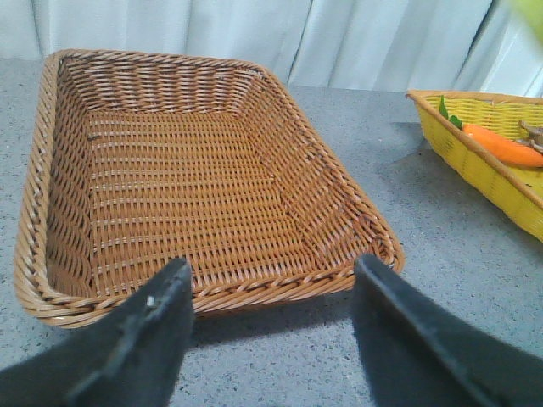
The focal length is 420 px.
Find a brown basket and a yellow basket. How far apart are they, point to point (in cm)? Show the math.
Brown basket: at (166, 157), depth: about 40.9 cm
Yellow basket: at (513, 188), depth: about 42.5 cm
Difference across the image: about 34.7 cm
Depth difference = 42.5 - 40.9 = 1.6 cm
Distance = sqrt(difference across the image^2 + depth difference^2) = sqrt(34.7^2 + 1.6^2) = 34.7 cm
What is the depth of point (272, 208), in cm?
38.3
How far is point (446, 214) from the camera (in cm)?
46.4
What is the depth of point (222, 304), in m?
0.227
